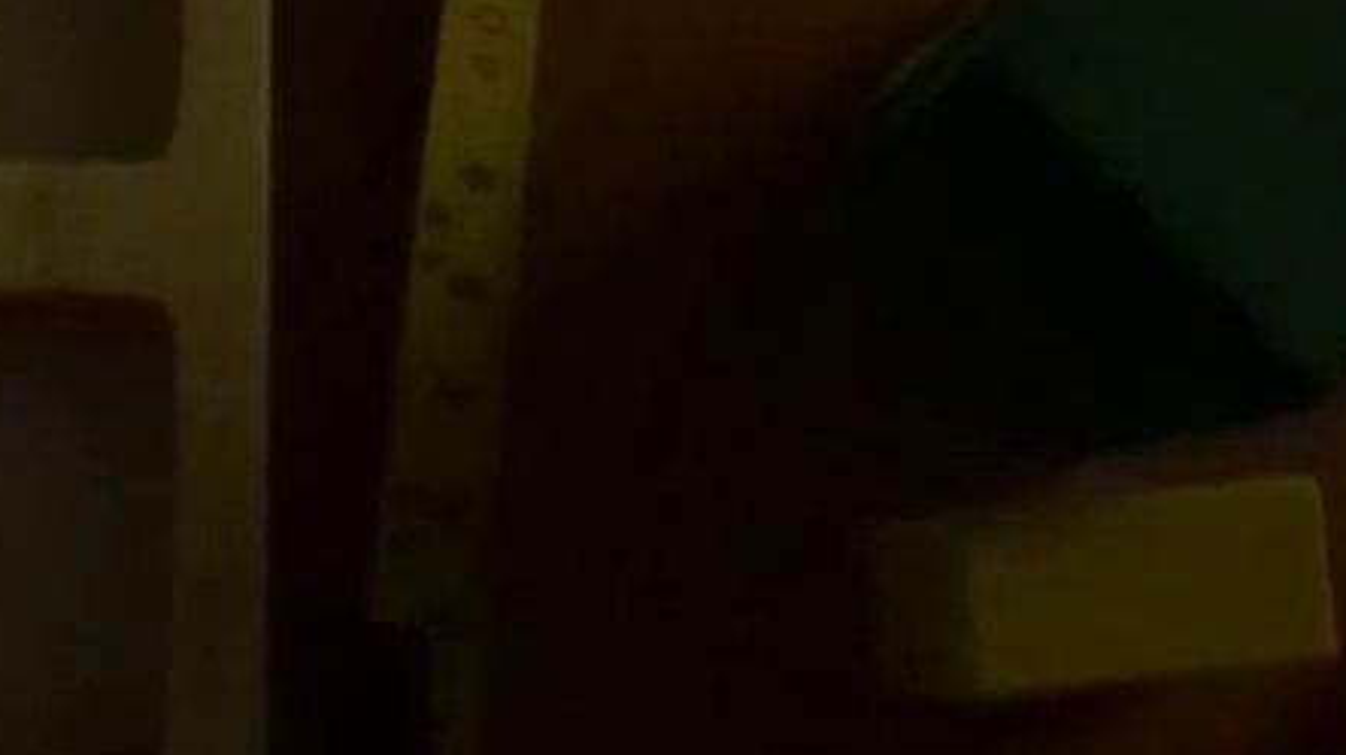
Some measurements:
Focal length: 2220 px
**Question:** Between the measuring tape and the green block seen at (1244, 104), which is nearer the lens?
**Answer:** green block

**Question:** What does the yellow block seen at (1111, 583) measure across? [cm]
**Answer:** 1.6

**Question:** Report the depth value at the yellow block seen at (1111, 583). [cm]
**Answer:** 18.3

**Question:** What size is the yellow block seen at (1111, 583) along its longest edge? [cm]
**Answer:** 3.9

